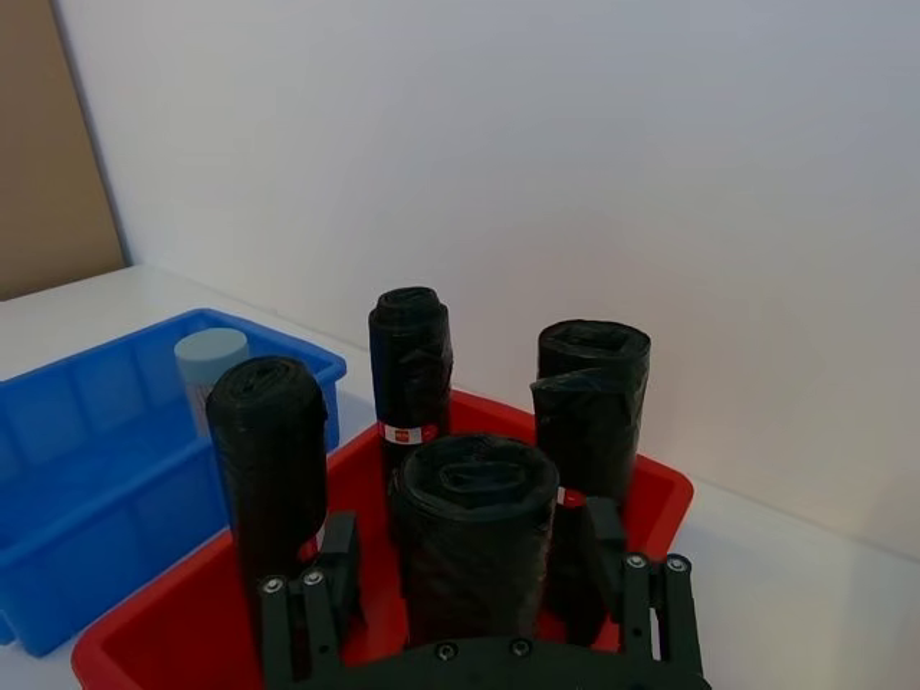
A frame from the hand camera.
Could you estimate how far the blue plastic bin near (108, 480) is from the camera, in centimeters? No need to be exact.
40 cm
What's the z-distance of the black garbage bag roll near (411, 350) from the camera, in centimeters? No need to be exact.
27 cm
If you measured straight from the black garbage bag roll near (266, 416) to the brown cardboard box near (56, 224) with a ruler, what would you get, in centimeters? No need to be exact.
69 cm
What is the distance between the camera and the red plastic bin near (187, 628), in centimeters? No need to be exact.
25 cm
